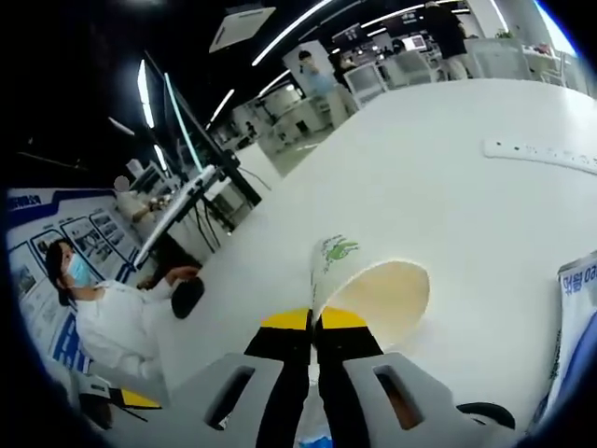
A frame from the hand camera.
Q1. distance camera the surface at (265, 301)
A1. Approximately 23 centimeters.

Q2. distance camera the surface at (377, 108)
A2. Approximately 59 centimeters.

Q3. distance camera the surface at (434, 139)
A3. Approximately 29 centimeters.

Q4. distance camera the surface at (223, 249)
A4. Approximately 41 centimeters.

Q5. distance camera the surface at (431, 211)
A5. Approximately 19 centimeters.

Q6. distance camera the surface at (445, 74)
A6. Approximately 159 centimeters.

